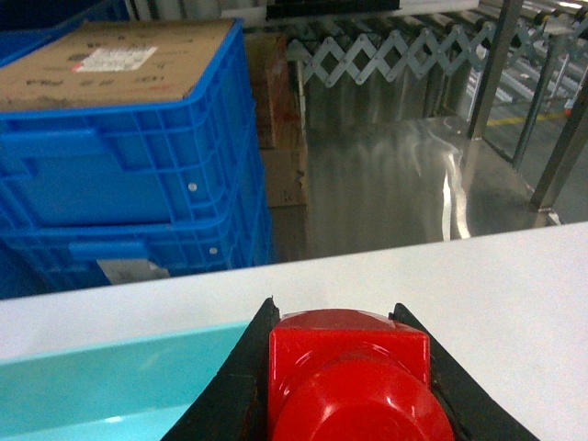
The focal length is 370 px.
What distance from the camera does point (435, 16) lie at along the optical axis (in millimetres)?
1294

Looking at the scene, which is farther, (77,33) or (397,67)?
(397,67)

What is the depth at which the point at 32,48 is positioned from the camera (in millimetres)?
616

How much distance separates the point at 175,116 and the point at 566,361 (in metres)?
0.472

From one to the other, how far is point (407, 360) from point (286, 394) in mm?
25

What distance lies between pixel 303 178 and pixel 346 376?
2.983ft

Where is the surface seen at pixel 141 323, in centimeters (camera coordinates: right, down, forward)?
(-17.9, 10.5, 42.5)

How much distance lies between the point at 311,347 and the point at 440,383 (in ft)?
0.083

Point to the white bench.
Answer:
(478, 277)

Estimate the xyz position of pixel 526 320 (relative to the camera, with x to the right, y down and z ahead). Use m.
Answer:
(0.254, 0.097, 0.407)

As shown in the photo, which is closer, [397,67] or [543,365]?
[543,365]

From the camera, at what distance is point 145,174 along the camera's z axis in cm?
43.2

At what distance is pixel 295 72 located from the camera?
3.952 feet

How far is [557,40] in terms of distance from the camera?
1268 millimetres

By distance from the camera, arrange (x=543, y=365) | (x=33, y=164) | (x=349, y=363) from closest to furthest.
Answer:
(x=349, y=363) → (x=543, y=365) → (x=33, y=164)

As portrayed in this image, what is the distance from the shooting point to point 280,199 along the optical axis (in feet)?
3.294

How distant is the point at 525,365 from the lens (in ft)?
1.208

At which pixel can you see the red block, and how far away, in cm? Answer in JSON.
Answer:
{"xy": [349, 372], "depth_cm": 6.1}

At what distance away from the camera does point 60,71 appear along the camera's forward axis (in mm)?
512
